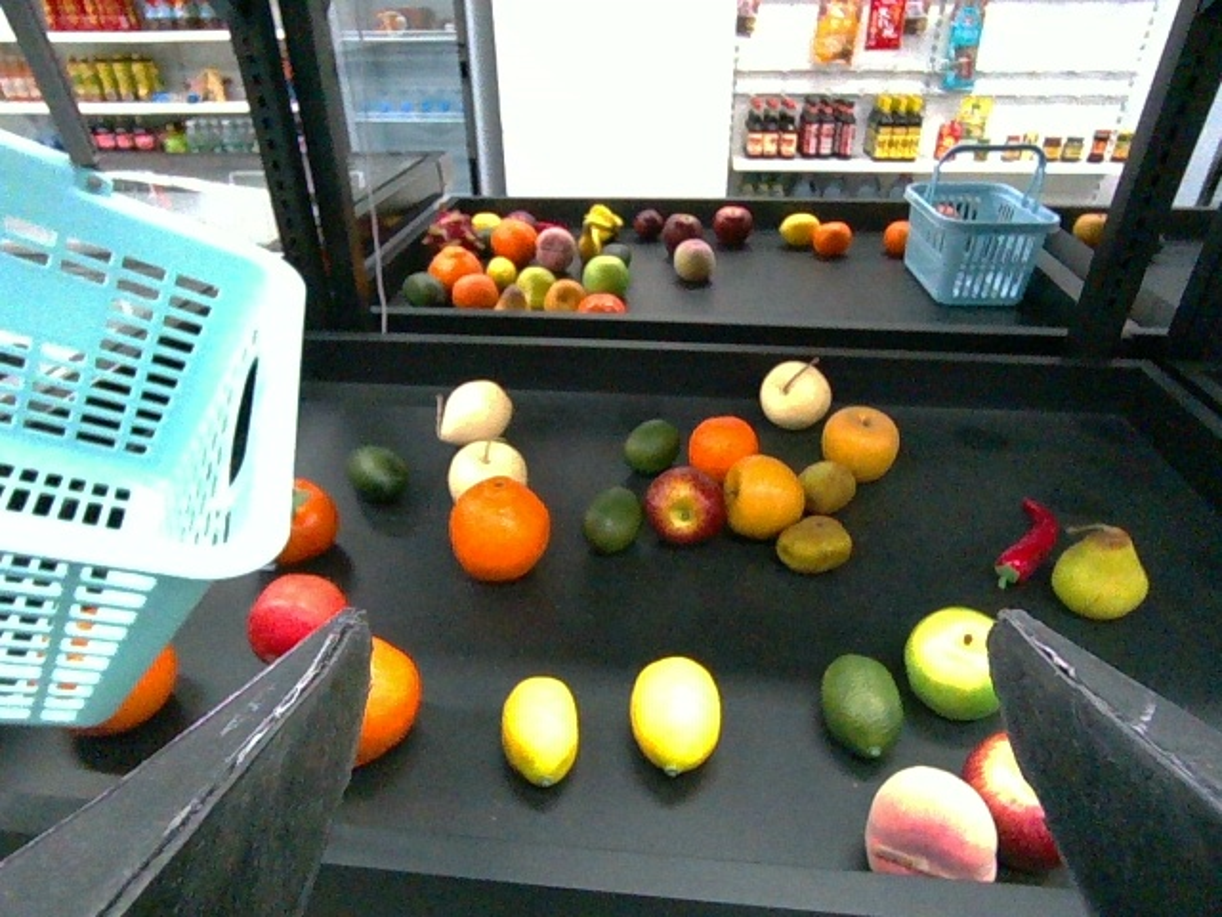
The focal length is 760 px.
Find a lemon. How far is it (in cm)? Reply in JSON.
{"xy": [539, 728], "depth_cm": 55.0}
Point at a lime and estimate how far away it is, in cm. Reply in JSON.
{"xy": [611, 518], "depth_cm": 77.2}
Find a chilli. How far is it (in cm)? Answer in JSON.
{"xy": [1028, 539], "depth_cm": 76.4}
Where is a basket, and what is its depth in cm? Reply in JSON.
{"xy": [115, 383], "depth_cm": 54.4}
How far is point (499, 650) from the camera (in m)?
0.673
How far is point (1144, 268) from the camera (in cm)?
98.9
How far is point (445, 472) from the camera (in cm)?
90.9
